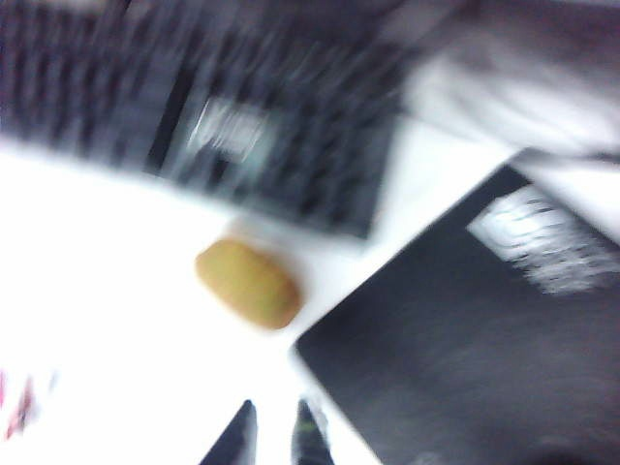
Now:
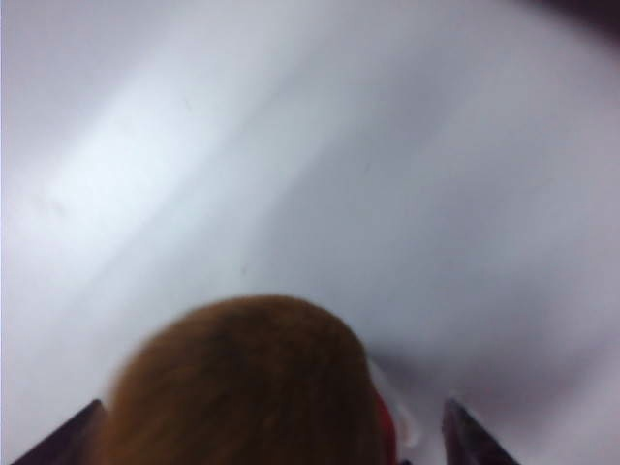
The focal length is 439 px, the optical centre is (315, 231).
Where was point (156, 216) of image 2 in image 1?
out of view
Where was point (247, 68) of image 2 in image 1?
out of view
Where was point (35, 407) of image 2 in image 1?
out of view
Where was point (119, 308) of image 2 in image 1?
out of view
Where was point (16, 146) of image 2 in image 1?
out of view
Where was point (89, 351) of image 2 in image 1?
out of view
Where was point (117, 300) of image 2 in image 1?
out of view
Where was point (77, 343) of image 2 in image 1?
out of view
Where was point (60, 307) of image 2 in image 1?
out of view
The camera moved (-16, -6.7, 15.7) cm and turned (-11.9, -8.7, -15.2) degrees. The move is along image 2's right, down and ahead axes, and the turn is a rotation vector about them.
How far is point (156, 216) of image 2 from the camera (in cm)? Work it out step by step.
Match in image 1: out of view, so can't triangulate
Depth: about 18.9 cm
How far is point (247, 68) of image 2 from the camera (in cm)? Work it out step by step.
Match in image 1: out of view, so can't triangulate
Depth: about 18.6 cm
